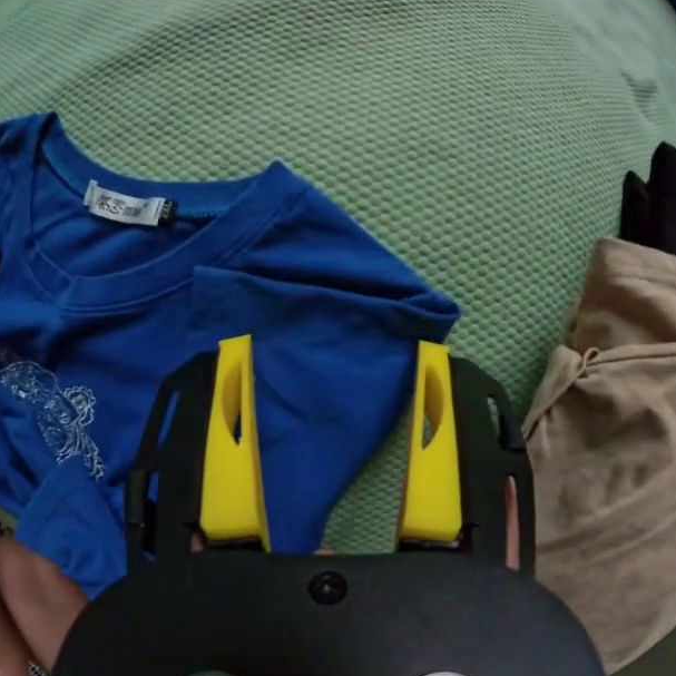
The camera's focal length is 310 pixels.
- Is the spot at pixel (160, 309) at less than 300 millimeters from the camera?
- yep
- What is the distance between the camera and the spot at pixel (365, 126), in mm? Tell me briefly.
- It's about 201 millimeters away.
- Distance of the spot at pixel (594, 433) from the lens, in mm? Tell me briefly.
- 136 millimeters, roughly.
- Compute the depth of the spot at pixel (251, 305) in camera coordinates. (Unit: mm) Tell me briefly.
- Around 204 millimeters.
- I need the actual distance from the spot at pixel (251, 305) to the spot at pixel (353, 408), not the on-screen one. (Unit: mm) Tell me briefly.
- 99 millimeters
